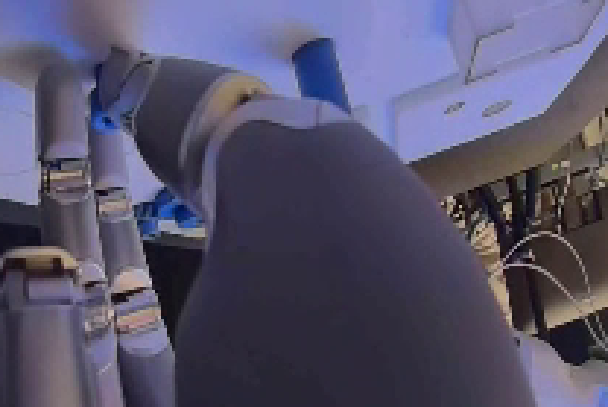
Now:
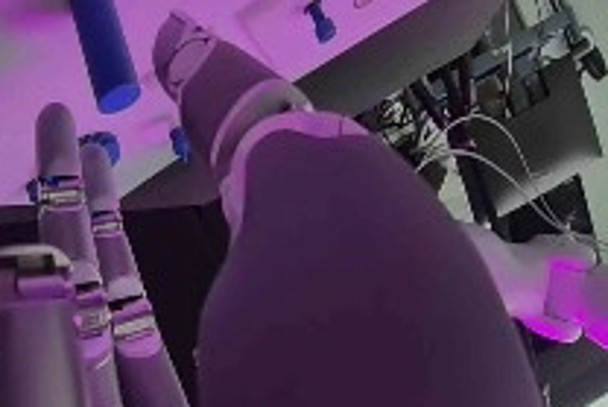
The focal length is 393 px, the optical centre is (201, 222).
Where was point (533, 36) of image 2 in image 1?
[592, 156]
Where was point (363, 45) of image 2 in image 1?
[467, 146]
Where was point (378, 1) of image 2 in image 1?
[502, 113]
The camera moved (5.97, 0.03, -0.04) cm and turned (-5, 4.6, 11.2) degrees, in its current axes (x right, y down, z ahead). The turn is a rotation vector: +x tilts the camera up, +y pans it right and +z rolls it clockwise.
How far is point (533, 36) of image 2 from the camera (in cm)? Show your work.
In image 1: (592, 156)
Lens distortion: too large to triangulate
Depth ≈ 112.3 cm
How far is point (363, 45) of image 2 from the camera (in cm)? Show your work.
In image 1: (467, 146)
Lens distortion: too large to triangulate
Depth ≈ 36.6 cm
